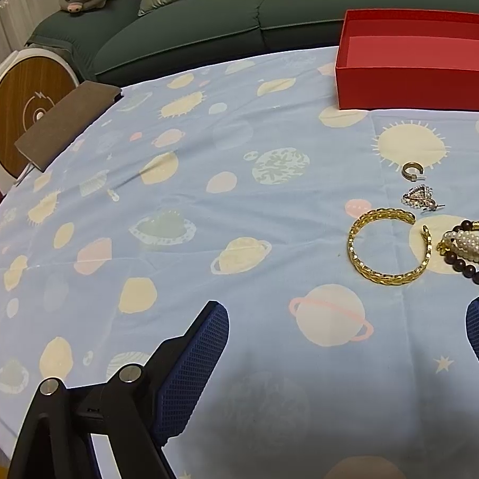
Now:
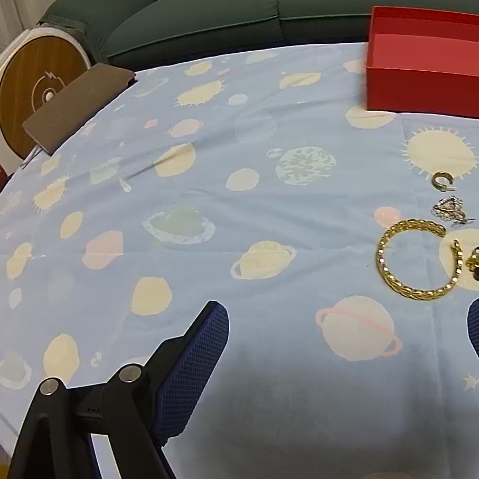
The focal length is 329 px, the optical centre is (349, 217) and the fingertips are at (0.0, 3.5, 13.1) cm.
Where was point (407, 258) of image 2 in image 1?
[377, 246]
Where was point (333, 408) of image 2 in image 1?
[308, 393]
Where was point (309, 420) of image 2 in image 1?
[284, 406]
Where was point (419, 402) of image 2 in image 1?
[393, 385]
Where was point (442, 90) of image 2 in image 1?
[413, 85]
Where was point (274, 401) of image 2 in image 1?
[251, 390]
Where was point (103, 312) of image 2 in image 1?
[94, 314]
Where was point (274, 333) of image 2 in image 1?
[251, 324]
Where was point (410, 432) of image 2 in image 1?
[385, 415]
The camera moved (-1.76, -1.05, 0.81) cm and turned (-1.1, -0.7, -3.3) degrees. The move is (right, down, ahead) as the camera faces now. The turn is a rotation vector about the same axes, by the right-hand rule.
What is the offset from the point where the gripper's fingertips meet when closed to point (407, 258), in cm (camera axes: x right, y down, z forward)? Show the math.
Match in image 1: (377, 246)
Lens distortion: small
With the camera's turn undone = (377, 246) rotated by (1.1, 0.7, 3.3) degrees = (379, 241)
Parallax in x = 379 - 407 = -28 px
Pixels from centre = 379 - 349 = 30 px
Depth = (focal length * move right - pixels from centre * move ahead) / parallax = (329 * (-1.76) - 30 * 0.81) / (-28) = (-579.04 - 24.3) / (-28) = -603.34 / (-28) = 21.5 cm
Right of the camera = (x - centre x) * depth / focal length = (407 - 349) * 21.5 / 329 = 3.8 cm
Down from the camera = (y - centre y) * depth / focal length = (258 - 217) * 21.5 / 329 = 2.7 cm
From the fingertips = (right, down, depth) - fingertips = (3.8, 2.7, 21.5) - (0.0, 3.5, 13.1) = (3.8, -0.8, 8.4) cm
If I closed now, would that point be between the fingertips? no
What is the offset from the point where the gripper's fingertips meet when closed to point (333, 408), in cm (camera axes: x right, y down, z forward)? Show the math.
Match in image 1: (308, 393)
Lens distortion: too large to triangulate
Depth by eye: about 15.6 cm
Right of the camera: about -0.9 cm
Down from the camera: about 10.3 cm
From the fingertips = (right, down, depth) - fingertips = (-0.9, 10.3, 15.6) - (0.0, 3.5, 13.1) = (-0.9, 6.8, 2.5) cm
If I closed now, would that point be between the fingertips? no
